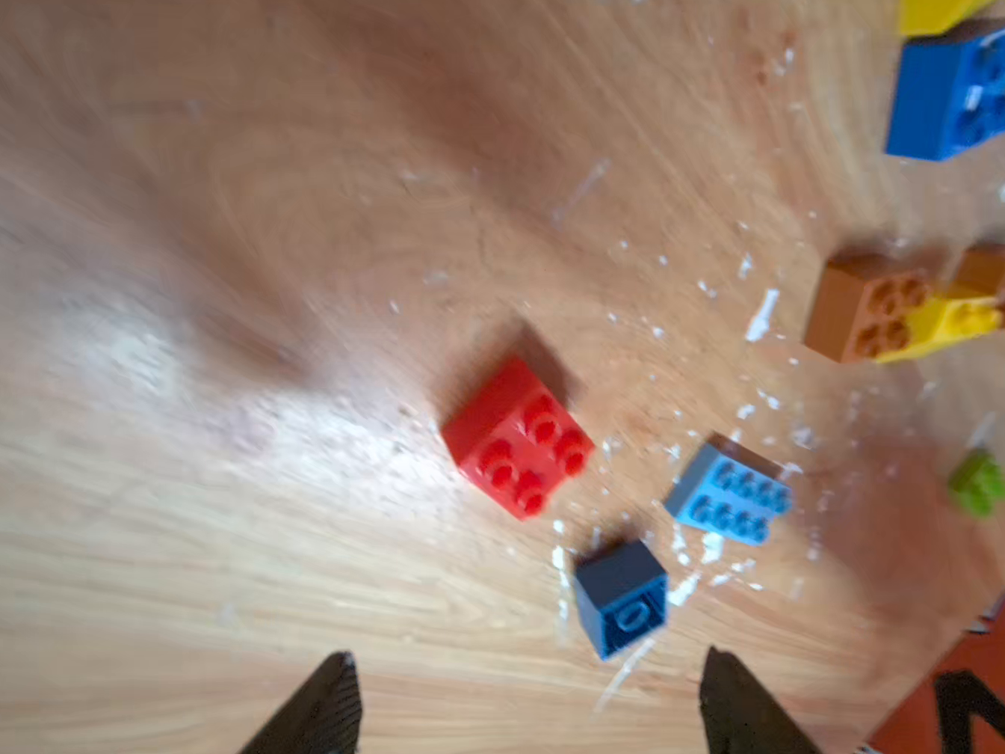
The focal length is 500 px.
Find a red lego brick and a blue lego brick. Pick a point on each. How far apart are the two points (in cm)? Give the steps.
Red lego brick: pixel (514, 437), depth: about 13.5 cm
Blue lego brick: pixel (958, 104), depth: about 15.3 cm
Gap in the image plane: about 16.5 cm
Depth gap = 15.3 - 13.5 = 1.8 cm
Total distance = sqrt(gap in the image plane^2 + depth gap^2) = sqrt(16.5^2 + 1.8^2) = 16.6 cm
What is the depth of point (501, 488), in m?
0.137
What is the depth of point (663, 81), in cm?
13.0
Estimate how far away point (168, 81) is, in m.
0.090
